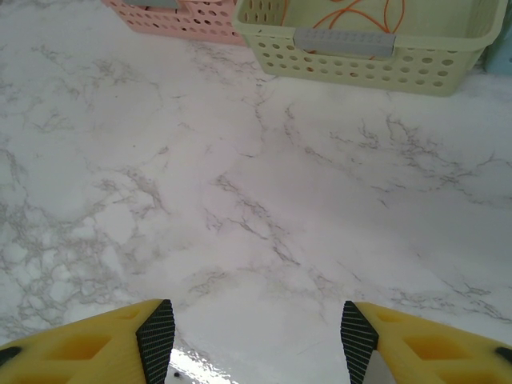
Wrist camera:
The gripper's remaining advance to be level with the green basket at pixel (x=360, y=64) is 0.24 metres.
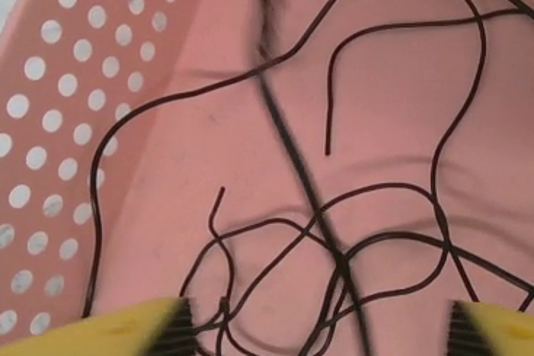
The gripper's remaining advance to be level with the pink basket at pixel (x=15, y=192) is 0.11 metres.
